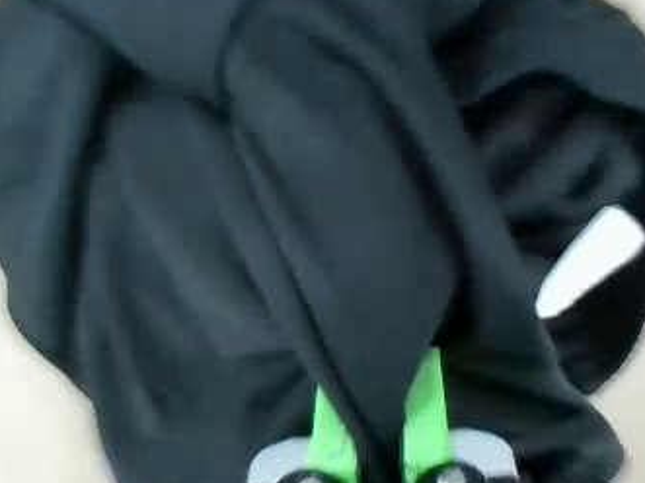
Would the spot at pixel [301, 322] be farther from the viewpoint than the spot at pixel [544, 435]? (Y/N)
N.
Would the spot at pixel [492, 452] be farther from the viewpoint than the spot at pixel [306, 238]? (Y/N)
N.
Give me the range from the camera to the spot at pixel [402, 421]. I need it in cm. Just the number.
12.3
Estimate the camera's range to the spot at pixel [377, 437]. I need it in cm. Just the number.
12.3
camera to the spot at pixel [396, 378] distance pls
I need it in cm. Just the number.
12.6
What's the spatial distance between the spot at pixel [492, 452] and the spot at pixel [377, 437]? I need it in cm. Just the number.
2.2
Please determine how far apart the spot at pixel [301, 322] and the spot at pixel [306, 238] are. I need it in cm. Just the number.
1.6
